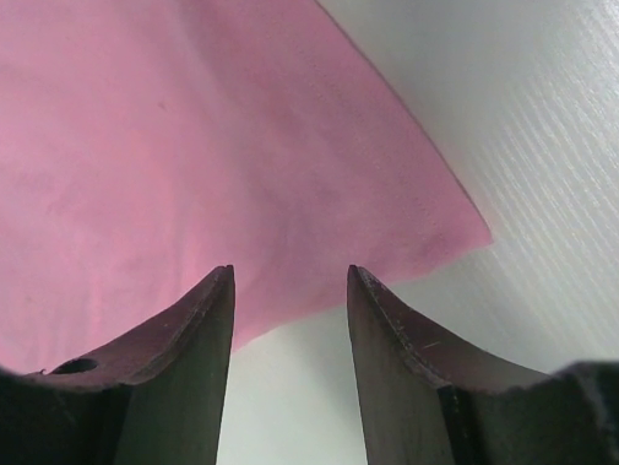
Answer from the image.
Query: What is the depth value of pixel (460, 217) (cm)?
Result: 18.0
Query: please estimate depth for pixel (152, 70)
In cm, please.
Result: 20.7
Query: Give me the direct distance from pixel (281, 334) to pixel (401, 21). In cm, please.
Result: 15.9
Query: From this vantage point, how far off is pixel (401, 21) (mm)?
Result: 159
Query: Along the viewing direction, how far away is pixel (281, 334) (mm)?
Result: 250
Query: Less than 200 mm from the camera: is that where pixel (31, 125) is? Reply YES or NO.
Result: NO
